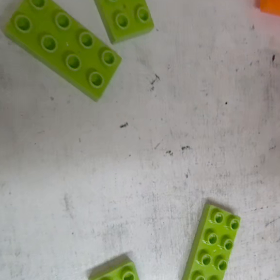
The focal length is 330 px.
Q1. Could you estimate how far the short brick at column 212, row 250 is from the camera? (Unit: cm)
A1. 23.9 centimeters

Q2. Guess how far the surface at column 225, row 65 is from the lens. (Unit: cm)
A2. 26.8 centimeters

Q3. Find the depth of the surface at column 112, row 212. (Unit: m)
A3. 0.227 meters

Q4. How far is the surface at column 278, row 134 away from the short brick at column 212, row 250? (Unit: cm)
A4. 11.7 centimeters

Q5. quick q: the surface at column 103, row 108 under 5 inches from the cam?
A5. No

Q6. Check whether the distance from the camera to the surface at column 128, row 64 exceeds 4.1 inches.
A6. Yes

